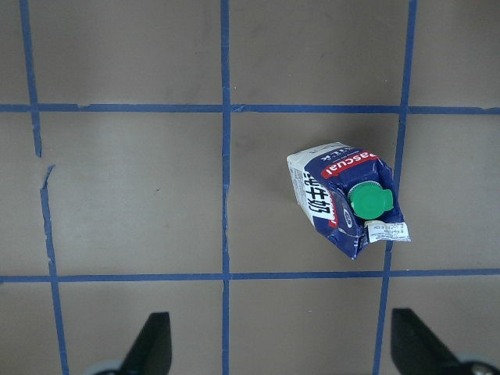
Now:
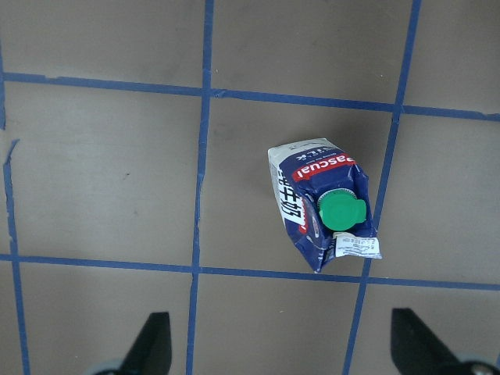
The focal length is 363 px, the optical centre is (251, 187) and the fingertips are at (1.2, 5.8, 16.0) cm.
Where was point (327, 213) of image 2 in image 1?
[358, 204]
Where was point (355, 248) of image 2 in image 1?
[386, 233]
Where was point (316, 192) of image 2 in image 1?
[345, 186]
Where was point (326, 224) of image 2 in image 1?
[358, 214]
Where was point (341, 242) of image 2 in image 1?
[373, 229]
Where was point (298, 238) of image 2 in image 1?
[330, 232]
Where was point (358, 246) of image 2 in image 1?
[389, 231]
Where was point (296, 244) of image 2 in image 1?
[329, 237]
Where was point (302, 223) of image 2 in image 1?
[332, 218]
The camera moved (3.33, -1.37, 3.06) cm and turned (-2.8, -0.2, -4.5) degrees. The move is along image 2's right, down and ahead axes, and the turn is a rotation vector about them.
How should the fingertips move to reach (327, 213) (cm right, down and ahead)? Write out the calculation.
Match in image 1: (358, 204)
Lens distortion: small
With the camera's turn undone = (358, 204) rotated by (2.8, 0.2, 4.5) degrees = (358, 195)
Shift in x = 358 − 327 = 31 px
Pixels from centre = 358 − 251 = 107 px
Depth = (focal length × move right − pixels from centre × move ahead) ÷ shift = (363 × 3.33 − 107 × 3.06) ÷ 31 = (1208.79 − 327.42) ÷ 31 = 881.37 ÷ 31 = 28.4 cm
Right of the camera = (x − centre x) × depth ÷ focal length = (327 − 251) × 28.4 ÷ 363 = 5.9 cm
Down from the camera = (y − centre y) × depth ÷ focal length = (213 − 187) × 28.4 ÷ 363 = 2.0 cm
From the fingertips = (right, down, depth) − fingertips = (5.9, 2.0, 28.4) − (1.2, 5.8, 16.0) = (4.7, -3.8, 12.4) cm
Between the fingers? no
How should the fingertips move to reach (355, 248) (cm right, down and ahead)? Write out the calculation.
Match in image 1: (386, 233)
Lens distortion: small
With the camera's turn undone = (386, 233) rotated by (2.8, 0.2, 4.5) degrees = (383, 226)
Shift in x = 383 − 355 = 28 px
Pixels from centre = 383 − 251 = 132 px
Depth = (focal length × move right − pixels from centre × move ahead) ÷ shift = (363 × 3.33 − 132 × 3.06) ÷ 28 = (1208.79 − 403.92) ÷ 28 = 804.87 ÷ 28 = 28.7 cm
Right of the camera = (x − centre x) × depth ÷ focal length = (355 − 251) × 28.7 ÷ 363 = 8.2 cm
Down from the camera = (y − centre y) × depth ÷ focal length = (248 − 187) × 28.7 ÷ 363 = 4.8 cm
From the fingertips = (right, down, depth) − fingertips = (8.2, 4.8, 28.7) − (1.2, 5.8, 16.0) = (7.0, -1.0, 12.7) cm
Between the fingers? no
